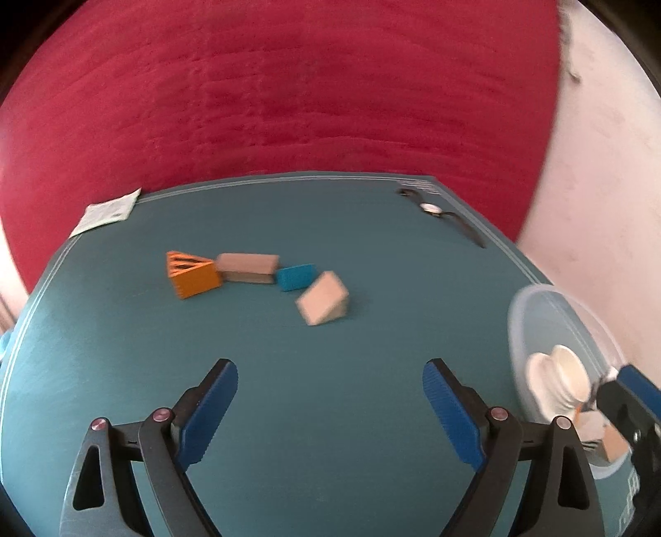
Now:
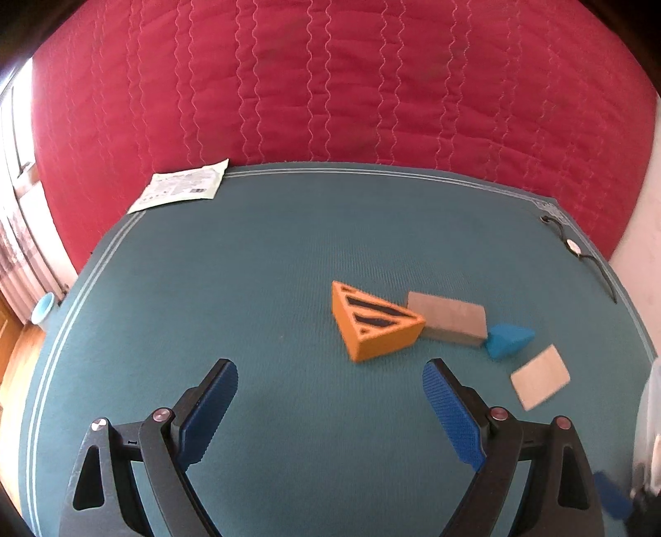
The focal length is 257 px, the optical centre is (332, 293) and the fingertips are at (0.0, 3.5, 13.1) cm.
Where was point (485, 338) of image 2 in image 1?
[272, 275]
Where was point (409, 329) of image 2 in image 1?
[202, 269]
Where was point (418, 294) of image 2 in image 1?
[228, 254]
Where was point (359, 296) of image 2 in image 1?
[180, 255]
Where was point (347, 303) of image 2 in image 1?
[171, 260]
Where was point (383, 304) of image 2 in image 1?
[191, 258]
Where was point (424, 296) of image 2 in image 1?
[231, 254]
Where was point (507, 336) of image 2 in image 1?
[293, 273]
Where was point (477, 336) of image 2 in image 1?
[264, 273]
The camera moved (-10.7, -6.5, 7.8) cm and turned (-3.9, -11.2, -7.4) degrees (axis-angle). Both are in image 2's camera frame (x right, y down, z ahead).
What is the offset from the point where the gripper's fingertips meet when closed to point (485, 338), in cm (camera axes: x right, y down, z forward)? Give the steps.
Same point in image 1: (272, 275)
Lens distortion: too large to triangulate
Estimated depth ≈ 14.5 cm
Right of the camera ≈ 10.0 cm
Down from the camera ≈ 3.0 cm
From the fingertips = (right, down, depth) - fingertips = (10.0, 3.0, 14.5) - (0.0, 3.5, 13.1) = (10.0, -0.5, 1.4) cm
Between the fingers? no
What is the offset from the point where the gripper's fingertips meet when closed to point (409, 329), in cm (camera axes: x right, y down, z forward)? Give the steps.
Same point in image 1: (202, 269)
Lens distortion: too large to triangulate
Estimated depth ≈ 13.6 cm
Right of the camera ≈ 4.2 cm
Down from the camera ≈ 2.0 cm
From the fingertips = (right, down, depth) - fingertips = (4.2, 2.0, 13.6) - (0.0, 3.5, 13.1) = (4.2, -1.5, 0.5) cm
Between the fingers? maybe
